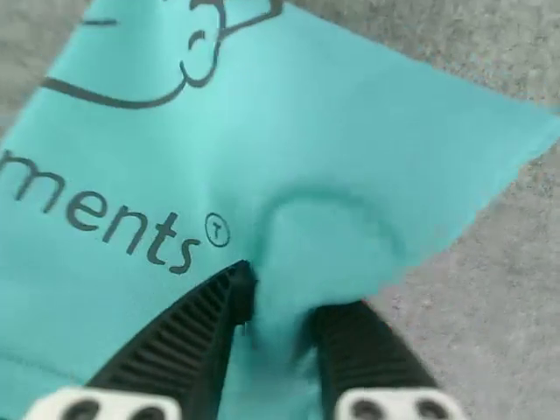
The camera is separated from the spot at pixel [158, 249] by 0.16 m.
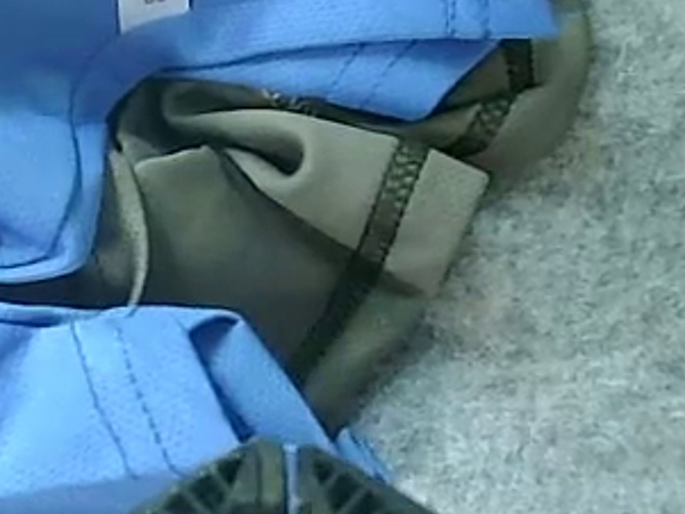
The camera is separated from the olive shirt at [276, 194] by 0.19 m.
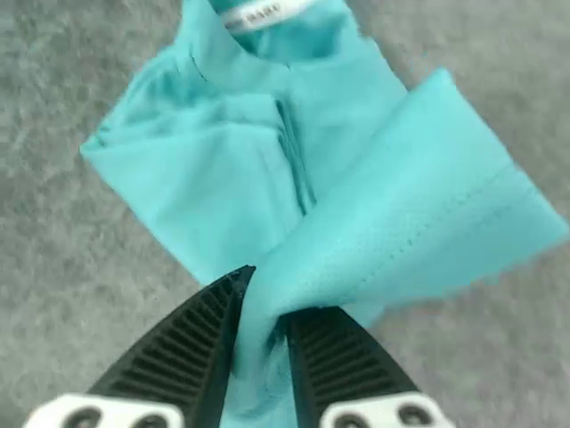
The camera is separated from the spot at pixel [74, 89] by 0.18 m.
